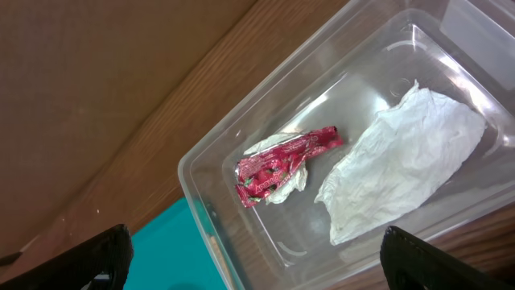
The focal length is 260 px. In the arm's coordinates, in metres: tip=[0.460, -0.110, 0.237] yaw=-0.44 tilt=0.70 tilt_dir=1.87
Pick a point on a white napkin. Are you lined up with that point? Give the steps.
White napkin: pixel (421, 138)
Spot straight below the gripper: (356, 188)
Error right in the image: about 0.063 m
Error up in the image: about 0.053 m
Image right, in the arm's axes = (cos(yaw), sin(yaw)) = (cos(-0.44), sin(-0.44)) = (0.905, -0.426)
Image up, in the arm's axes = (-sin(yaw), cos(yaw)) = (0.426, 0.905)
Move = error right * image right + error up * image up = 0.063 * (0.905, -0.426) + 0.053 * (0.426, 0.905) = (0.080, 0.021) m
Target = tip + move = (0.460, -0.110) + (0.080, 0.021) = (0.540, -0.089) m
Length of the move = sqrt(0.080^2 + 0.021^2) = 0.083 m
Lined up (within 0.02 m)? 0.083 >= 0.02, so no
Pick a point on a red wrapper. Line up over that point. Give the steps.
Red wrapper: pixel (267, 169)
Spot straight below the gripper: (356, 188)
Error right in the image: about -0.097 m
Error up in the image: about 0.020 m
Image right, in the arm's axes = (cos(yaw), sin(yaw)) = (cos(-0.44), sin(-0.44)) = (0.905, -0.426)
Image up, in the arm's axes = (-sin(yaw), cos(yaw)) = (0.426, 0.905)
Move = error right * image right + error up * image up = -0.097 * (0.905, -0.426) + 0.020 * (0.426, 0.905) = (-0.079, 0.059) m
Target = tip + move = (0.460, -0.110) + (-0.079, 0.059) = (0.381, -0.051) m
Length of the move = sqrt((-0.079)^2 + 0.059^2) = 0.099 m
Lined up already (within 0.02 m)? 0.099 >= 0.02, so no
